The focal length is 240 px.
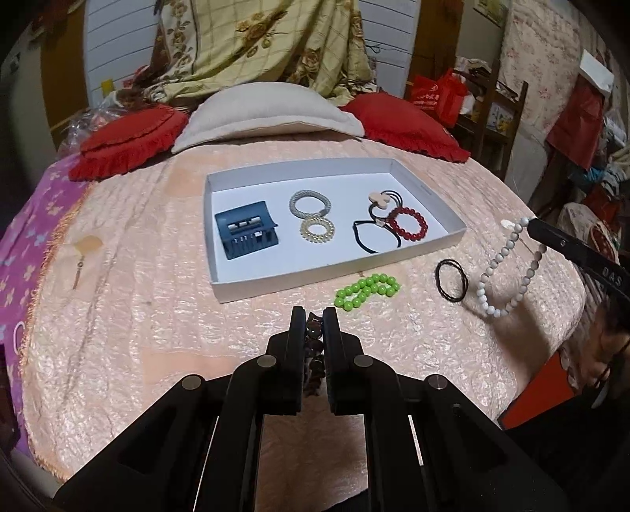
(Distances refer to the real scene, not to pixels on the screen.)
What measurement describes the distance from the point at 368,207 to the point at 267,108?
32.3 centimetres

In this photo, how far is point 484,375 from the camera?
0.600 feet

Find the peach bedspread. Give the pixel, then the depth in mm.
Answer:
(157, 315), 203 mm

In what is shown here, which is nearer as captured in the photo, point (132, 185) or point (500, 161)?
point (132, 185)

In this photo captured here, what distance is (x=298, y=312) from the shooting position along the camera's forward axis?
11.4cm

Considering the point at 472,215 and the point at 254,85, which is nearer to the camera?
the point at 472,215

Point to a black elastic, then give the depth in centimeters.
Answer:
(451, 279), 26.6 centimeters

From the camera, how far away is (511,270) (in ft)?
0.94

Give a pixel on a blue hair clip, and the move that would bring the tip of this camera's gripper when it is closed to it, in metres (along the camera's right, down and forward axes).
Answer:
(246, 230), offset (-0.070, -0.064, 0.126)

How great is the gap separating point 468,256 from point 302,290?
244mm

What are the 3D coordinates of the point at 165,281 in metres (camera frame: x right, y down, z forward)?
(-0.159, 0.026, 0.230)

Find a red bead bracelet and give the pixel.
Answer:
(407,223)

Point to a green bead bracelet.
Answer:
(365,290)

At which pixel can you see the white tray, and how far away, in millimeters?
(221, 287), 202 millimeters

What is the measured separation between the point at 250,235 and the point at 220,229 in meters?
0.04

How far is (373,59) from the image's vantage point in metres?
0.95

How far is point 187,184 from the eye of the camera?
35.0 centimetres

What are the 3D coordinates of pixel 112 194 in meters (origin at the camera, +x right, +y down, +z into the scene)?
(-0.379, -0.121, 0.334)

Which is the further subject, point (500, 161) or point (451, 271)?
point (500, 161)

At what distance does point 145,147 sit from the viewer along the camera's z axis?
1.251 feet

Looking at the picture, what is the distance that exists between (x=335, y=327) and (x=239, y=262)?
0.18 meters

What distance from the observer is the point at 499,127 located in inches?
35.51

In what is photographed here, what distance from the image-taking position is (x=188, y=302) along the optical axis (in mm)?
218
